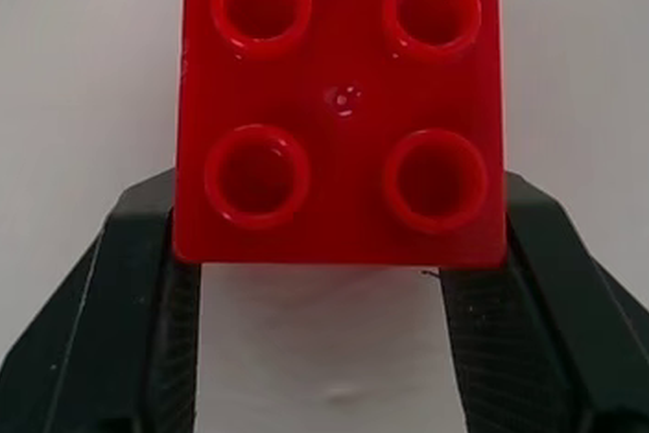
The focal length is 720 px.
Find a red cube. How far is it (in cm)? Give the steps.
Position in the image: (340, 94)
Edges: (178, 101), (501, 109)
Span in pixels = √((501 − 178)² + (109 − 101)²) = 323 px
True span ≈ 3.3 cm
Distance from the camera = focal length × true span ÷ span in pixels = 720 × 3.3 ÷ 323 = 7.4 cm
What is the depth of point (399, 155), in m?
0.070
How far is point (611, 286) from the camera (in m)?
0.069
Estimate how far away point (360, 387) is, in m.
0.086
